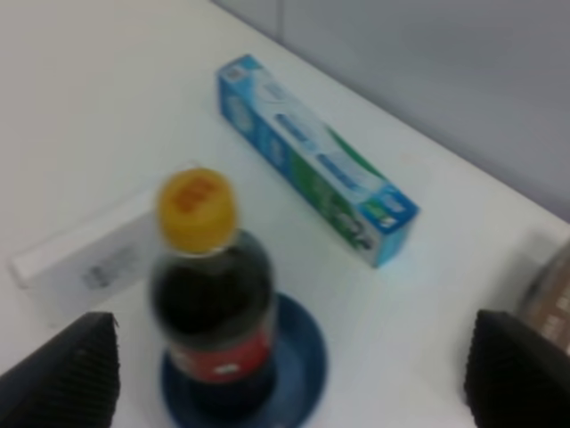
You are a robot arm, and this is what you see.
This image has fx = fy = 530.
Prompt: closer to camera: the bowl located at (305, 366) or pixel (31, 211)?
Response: bowl located at (305, 366)

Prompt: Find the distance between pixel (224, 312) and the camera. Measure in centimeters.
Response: 22.7

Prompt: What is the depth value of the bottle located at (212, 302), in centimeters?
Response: 22.4

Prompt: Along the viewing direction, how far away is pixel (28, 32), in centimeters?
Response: 61.4

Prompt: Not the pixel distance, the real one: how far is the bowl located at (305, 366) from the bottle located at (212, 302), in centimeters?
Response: 18.9

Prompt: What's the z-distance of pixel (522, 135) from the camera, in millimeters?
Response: 476

